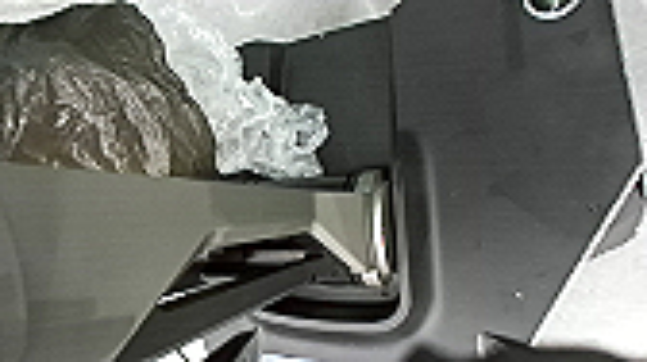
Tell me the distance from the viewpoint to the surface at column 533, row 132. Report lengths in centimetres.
36.2 centimetres

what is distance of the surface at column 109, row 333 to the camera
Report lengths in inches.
4.4 inches

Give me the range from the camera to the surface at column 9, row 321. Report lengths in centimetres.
8.7 centimetres

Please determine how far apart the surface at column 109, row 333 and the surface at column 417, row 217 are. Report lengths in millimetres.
313 millimetres

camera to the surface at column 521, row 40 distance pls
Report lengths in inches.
14.8 inches

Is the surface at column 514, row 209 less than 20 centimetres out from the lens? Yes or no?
No

